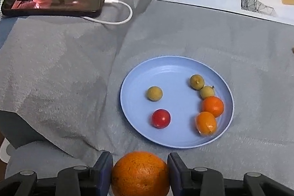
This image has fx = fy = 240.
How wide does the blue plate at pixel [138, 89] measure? around 198 mm
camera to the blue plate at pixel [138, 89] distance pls around 433 mm
